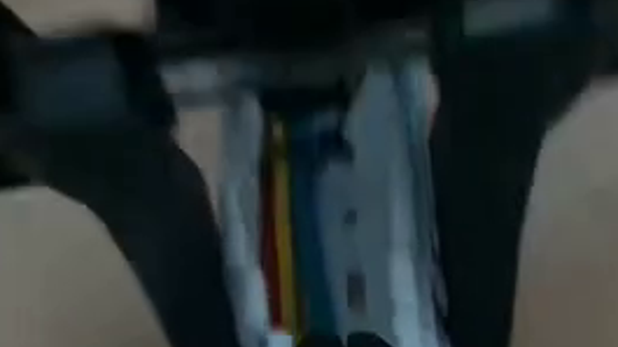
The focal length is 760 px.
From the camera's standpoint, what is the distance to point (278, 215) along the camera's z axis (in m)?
0.148

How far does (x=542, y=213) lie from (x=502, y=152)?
0.064m

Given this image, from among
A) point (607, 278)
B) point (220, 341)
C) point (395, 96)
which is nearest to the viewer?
point (220, 341)

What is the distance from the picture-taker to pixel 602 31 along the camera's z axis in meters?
0.144

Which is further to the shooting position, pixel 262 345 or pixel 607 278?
pixel 607 278

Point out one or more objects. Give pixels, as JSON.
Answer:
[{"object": "channel", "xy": [383, 234]}]

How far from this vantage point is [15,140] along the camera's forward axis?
143 mm

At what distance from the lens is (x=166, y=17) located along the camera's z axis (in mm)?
158

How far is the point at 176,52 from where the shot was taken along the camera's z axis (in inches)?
6.09

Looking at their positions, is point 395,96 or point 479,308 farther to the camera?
point 395,96

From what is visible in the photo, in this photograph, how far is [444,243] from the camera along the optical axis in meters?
0.140

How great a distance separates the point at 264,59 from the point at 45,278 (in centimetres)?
10.8

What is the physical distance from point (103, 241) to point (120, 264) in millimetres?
12

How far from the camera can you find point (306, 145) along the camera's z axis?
15.5 cm

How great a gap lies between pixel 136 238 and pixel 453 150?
61 mm

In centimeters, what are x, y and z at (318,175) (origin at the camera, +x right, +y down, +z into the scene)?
(0.2, 0.1, 15.1)

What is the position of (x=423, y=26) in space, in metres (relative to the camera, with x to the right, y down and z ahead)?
(0.021, -0.028, 0.150)

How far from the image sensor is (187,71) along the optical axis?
0.510 feet
